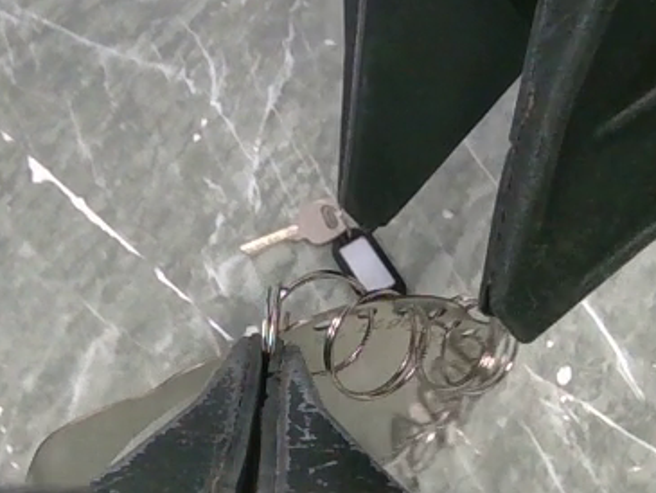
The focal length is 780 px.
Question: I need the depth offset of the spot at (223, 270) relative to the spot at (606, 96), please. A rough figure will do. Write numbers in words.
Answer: twenty-six centimetres

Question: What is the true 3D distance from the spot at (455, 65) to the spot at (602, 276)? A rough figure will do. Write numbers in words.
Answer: seven centimetres

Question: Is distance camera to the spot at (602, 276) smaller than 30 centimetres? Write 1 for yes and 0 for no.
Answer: 1

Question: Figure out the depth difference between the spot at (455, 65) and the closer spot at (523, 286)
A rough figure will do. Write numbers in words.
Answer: five centimetres

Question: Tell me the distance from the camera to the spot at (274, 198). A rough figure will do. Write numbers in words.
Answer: forty centimetres

